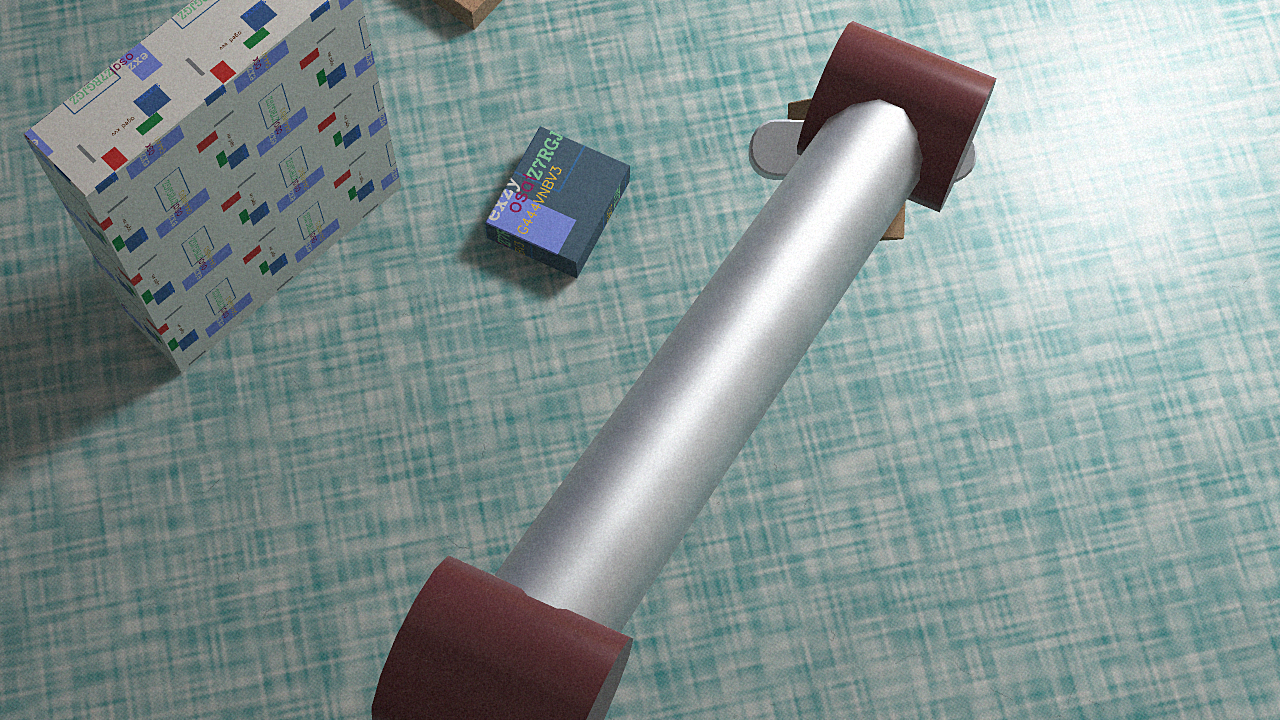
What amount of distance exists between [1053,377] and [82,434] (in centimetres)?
65.9

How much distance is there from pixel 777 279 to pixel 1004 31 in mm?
792

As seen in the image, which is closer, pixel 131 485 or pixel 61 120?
pixel 61 120

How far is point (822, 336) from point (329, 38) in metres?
0.403

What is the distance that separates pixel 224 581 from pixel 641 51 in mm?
483

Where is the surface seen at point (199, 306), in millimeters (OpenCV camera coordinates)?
(-288, -35, 1309)

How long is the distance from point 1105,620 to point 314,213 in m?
0.588

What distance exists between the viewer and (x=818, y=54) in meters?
1.460

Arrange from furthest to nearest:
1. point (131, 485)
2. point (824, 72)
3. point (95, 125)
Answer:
point (131, 485), point (95, 125), point (824, 72)

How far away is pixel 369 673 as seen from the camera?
128.7cm

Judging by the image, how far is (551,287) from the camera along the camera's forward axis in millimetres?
1389

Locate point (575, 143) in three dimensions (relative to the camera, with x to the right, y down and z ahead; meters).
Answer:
(-0.045, -0.151, 1.401)

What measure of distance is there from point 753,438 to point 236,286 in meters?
0.360

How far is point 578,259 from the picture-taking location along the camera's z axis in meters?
1.369

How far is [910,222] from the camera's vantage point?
1411mm

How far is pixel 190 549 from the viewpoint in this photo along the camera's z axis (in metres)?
1.316

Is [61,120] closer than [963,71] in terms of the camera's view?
No

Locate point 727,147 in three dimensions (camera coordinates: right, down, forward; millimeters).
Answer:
(63, -152, 1431)

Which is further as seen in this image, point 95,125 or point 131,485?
point 131,485

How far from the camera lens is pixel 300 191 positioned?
1.301 m

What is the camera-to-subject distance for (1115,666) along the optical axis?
129.6 centimetres

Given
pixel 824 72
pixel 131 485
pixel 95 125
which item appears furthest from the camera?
pixel 131 485

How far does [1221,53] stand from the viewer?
146.5 centimetres
